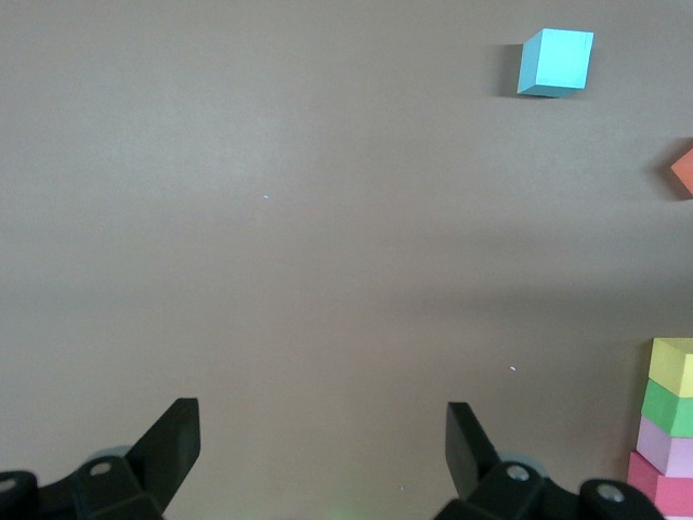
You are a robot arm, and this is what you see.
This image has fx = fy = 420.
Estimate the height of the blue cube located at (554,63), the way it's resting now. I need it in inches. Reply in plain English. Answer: It stands 2.4 inches high.
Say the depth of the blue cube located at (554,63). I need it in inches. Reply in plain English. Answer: The depth is 19.2 inches.
